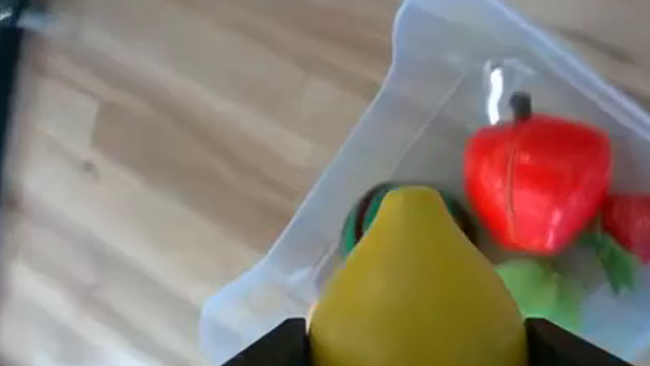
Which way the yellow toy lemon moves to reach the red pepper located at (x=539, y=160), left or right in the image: right.
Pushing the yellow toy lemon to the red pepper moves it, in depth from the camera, farther
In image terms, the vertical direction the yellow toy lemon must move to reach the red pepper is up.
